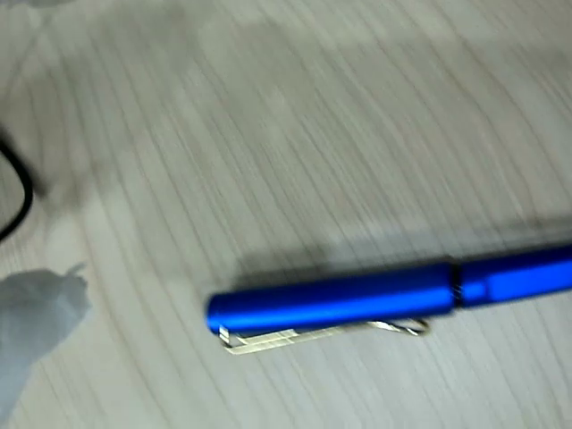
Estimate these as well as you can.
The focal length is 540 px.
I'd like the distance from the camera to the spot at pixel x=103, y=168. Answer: 0.161 metres.
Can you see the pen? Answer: Yes.
